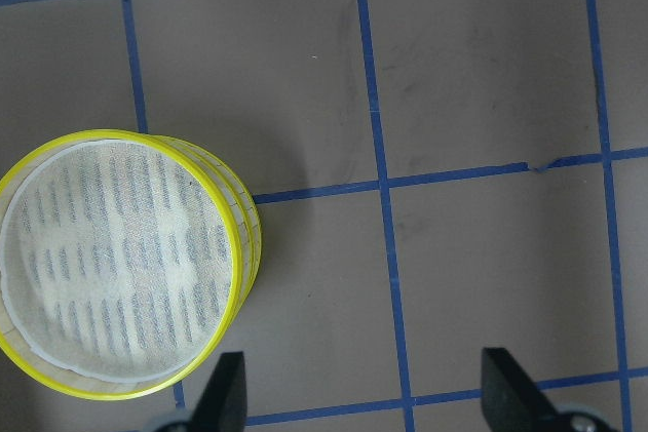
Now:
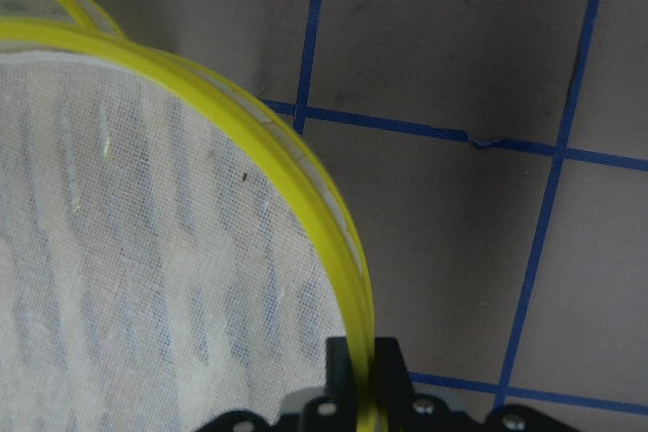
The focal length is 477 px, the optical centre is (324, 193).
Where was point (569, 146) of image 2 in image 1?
[612, 149]
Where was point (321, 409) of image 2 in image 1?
on the gripper
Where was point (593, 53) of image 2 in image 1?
[607, 71]
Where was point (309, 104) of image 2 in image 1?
[389, 176]
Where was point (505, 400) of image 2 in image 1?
[629, 383]
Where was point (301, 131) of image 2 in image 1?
[388, 200]
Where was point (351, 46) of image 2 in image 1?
[411, 121]
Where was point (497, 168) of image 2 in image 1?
[559, 185]
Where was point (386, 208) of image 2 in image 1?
[477, 244]
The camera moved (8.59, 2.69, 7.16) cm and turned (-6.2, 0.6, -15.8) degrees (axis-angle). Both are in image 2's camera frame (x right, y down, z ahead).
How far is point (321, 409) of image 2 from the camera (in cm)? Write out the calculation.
Same point in image 1: it moves with the camera, so can't triangulate
Depth by eye ≈ 11.2 cm
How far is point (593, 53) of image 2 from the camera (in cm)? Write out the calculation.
Same point in image 1: (607, 71)
Lens distortion: small
Without the rotation = (607, 71) rotated by (6.2, -0.6, 15.8) degrees = (637, 100)
Disparity in y = 100 − 53 = 47 px
Pixels from centre = 100 − 193 = -93 px
Depth = (focal length × move down − pixels from centre × move ahead) ÷ disparity = (477 × 2.69 − (-93) × 7.16) ÷ 47 = (1283.13 − (-665.88)) ÷ 47 = 1949.01 ÷ 47 = 41.5 cm
